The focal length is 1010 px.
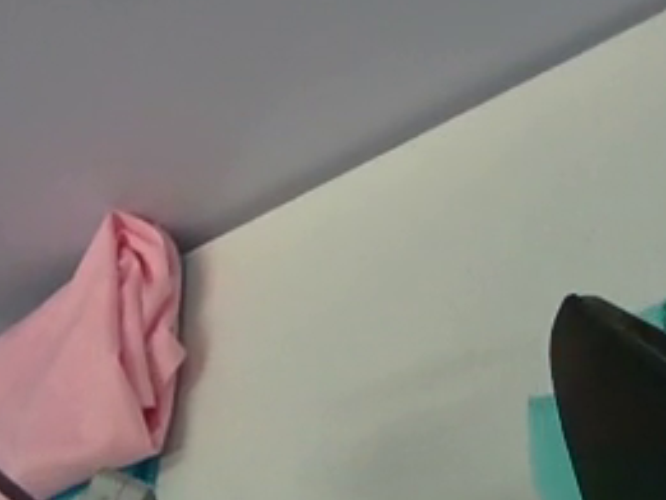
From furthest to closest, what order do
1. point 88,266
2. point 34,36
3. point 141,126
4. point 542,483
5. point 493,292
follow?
point 88,266
point 141,126
point 34,36
point 493,292
point 542,483

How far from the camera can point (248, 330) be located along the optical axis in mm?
676

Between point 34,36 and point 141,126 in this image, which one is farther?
point 141,126

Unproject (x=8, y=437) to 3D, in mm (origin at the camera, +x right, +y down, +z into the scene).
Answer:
(-237, 137, 729)

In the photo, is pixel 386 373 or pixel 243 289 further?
pixel 243 289

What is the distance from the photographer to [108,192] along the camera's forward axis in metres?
0.727

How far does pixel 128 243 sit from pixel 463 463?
348mm

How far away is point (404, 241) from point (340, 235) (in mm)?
61

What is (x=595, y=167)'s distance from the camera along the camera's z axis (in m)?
0.508

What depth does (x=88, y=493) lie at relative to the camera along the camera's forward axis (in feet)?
1.332

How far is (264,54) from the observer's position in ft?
1.909

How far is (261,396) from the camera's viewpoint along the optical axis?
2.086ft

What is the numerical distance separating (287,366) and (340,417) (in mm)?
68

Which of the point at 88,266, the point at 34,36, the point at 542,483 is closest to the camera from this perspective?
the point at 542,483

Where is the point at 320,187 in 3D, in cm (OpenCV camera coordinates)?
(-0.9, -4.3, 68.3)

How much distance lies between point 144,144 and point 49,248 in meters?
0.186

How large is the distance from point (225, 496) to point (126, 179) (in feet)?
0.769

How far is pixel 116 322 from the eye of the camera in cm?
69.5

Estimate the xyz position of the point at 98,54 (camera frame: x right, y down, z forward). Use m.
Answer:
(-0.141, -0.117, 0.591)

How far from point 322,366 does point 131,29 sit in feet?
0.744

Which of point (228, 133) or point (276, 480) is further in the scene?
point (228, 133)

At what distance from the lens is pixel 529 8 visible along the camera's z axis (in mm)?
534

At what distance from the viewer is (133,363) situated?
2.220 ft
